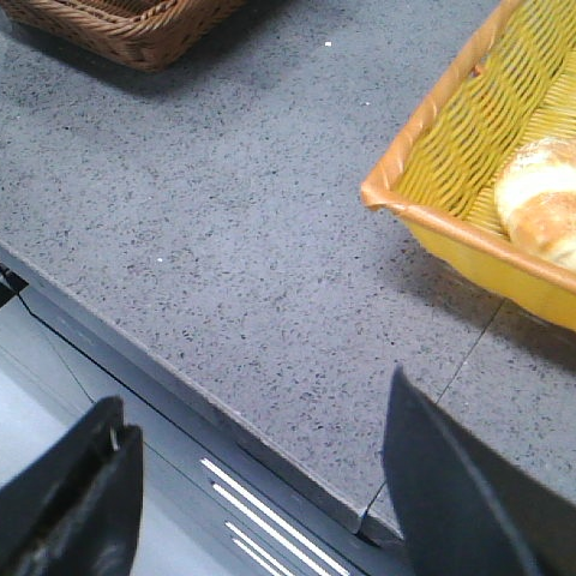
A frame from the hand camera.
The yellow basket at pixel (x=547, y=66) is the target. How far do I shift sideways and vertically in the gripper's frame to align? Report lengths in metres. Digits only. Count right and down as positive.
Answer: 0.204, -0.061
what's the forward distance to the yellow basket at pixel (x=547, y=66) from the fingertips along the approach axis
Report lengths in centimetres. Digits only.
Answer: 34.5
